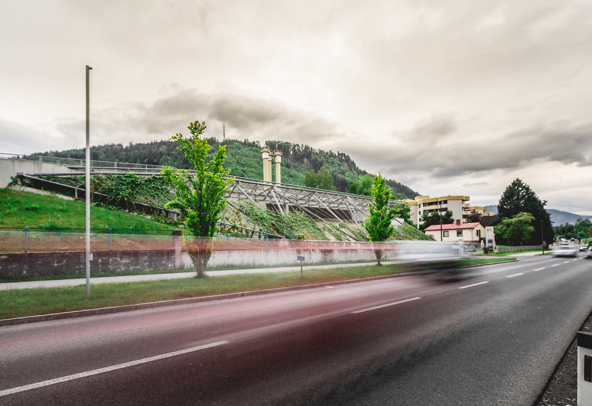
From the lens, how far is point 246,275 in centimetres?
1624

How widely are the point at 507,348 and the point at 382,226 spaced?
17.6 metres

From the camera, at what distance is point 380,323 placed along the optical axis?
710cm

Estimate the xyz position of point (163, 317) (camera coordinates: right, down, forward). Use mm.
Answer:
(-3731, 3225, 8123)

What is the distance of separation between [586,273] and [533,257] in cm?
2284

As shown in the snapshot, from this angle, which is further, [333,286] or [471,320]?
[333,286]

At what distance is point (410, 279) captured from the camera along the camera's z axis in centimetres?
1572

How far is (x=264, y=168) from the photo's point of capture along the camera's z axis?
4198 centimetres

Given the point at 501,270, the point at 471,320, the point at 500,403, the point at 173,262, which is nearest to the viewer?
the point at 500,403

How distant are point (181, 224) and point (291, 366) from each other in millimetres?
20864

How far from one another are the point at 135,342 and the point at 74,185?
25.9 meters

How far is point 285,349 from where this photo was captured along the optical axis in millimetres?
5394

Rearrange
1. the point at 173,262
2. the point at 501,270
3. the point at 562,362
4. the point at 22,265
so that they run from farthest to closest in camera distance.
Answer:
the point at 501,270 > the point at 173,262 > the point at 22,265 > the point at 562,362

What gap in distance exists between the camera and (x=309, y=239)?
27.4m

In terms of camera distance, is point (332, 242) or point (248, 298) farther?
point (332, 242)

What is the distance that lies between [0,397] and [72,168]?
29.5m

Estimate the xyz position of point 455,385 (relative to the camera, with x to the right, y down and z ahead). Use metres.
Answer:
(2.29, 2.62, 4.14)

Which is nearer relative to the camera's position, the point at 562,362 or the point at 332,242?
the point at 562,362

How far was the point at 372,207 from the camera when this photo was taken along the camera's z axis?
75.8 ft

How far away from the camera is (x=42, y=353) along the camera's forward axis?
539cm

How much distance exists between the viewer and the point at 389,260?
2829cm

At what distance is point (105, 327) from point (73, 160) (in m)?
27.5

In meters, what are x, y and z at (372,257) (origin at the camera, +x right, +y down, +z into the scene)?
(7.35, 5.26, 27.90)
